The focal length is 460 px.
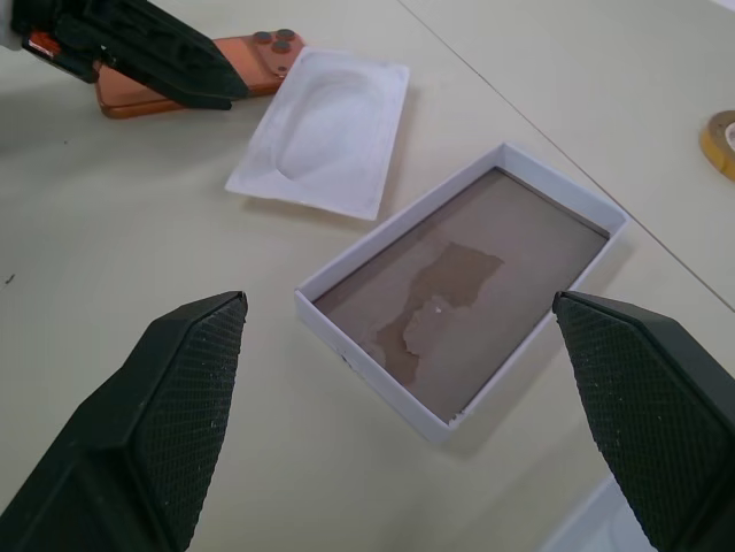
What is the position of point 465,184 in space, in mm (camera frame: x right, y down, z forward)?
(67, -59, 292)

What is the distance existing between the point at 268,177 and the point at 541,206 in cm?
17.3

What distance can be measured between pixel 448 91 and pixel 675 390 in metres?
0.351

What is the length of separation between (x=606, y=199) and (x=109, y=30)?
31.0 cm

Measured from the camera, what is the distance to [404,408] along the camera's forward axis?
7.58 inches

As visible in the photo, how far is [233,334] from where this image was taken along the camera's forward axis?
92 millimetres

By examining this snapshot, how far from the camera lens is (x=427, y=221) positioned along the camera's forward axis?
27.3 cm

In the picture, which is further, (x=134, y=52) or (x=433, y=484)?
(x=134, y=52)

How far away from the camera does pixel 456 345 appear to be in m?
0.220

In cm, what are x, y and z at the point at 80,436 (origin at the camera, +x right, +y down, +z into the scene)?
(-3.5, 2.0, 5.6)

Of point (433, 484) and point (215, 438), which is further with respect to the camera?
point (433, 484)

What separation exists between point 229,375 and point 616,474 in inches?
2.85

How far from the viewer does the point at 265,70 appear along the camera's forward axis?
33.5 cm

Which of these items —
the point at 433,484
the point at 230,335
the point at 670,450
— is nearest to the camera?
the point at 670,450

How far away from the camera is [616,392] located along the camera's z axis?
0.078m

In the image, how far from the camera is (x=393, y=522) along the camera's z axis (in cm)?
16.8

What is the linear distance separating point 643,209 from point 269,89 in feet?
0.896

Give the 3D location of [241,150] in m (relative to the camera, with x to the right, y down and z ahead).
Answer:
(-0.079, -0.083, 0.299)

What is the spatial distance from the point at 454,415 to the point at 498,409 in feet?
0.068

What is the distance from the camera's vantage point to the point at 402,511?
0.171 meters

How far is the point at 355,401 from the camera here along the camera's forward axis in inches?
7.84

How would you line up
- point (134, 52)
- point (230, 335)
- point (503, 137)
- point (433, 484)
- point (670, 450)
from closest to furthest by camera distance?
point (670, 450)
point (230, 335)
point (433, 484)
point (134, 52)
point (503, 137)

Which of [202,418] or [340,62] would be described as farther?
[340,62]
